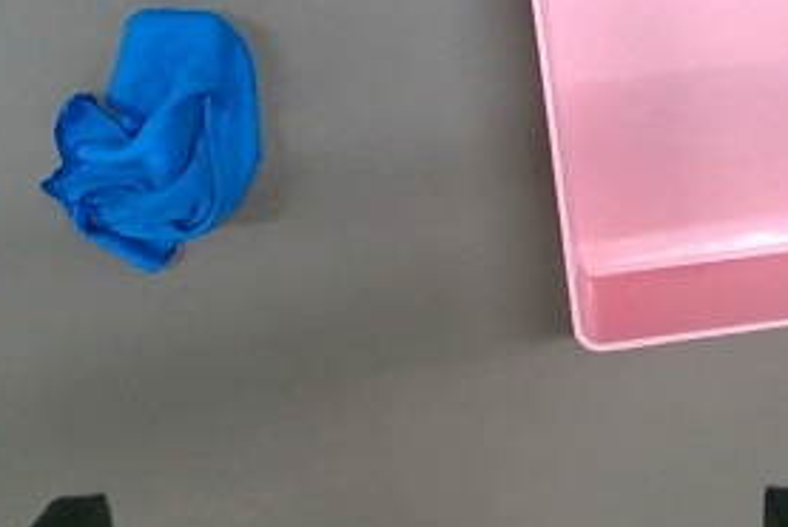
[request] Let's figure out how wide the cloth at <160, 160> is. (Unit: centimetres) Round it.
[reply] Looks like 10 centimetres.
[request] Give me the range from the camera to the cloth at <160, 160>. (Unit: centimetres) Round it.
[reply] About 60 centimetres from the camera.
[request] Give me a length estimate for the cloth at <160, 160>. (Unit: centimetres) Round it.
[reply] around 15 centimetres
